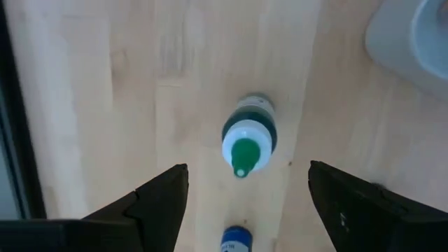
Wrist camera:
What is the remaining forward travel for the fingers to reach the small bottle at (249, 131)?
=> 0.6 in
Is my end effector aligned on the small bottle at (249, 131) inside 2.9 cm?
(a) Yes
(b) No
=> a
